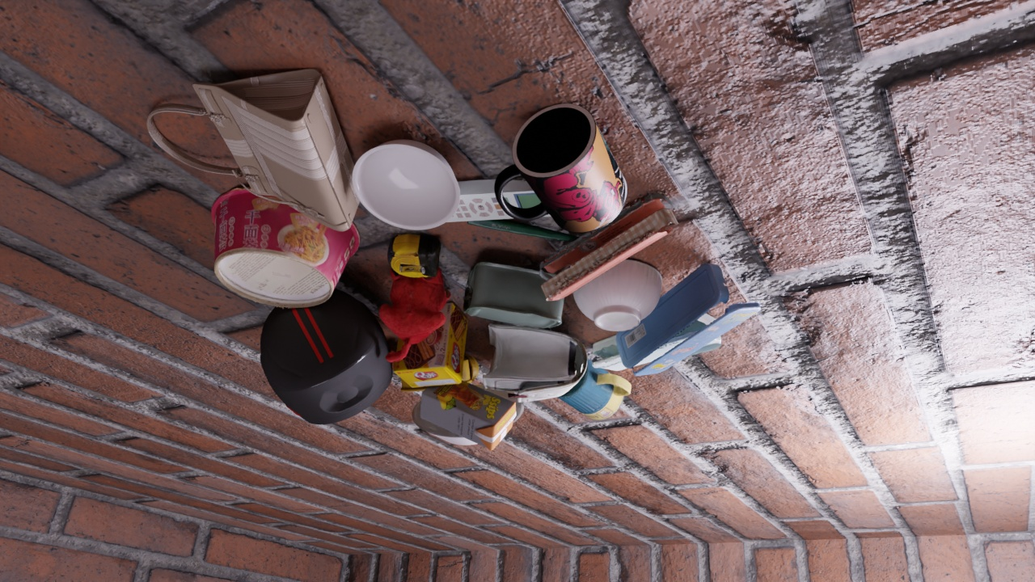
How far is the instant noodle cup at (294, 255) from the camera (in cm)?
89.4
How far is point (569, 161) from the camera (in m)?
0.671
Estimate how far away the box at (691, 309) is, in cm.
98.5
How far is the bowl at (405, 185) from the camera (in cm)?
76.0
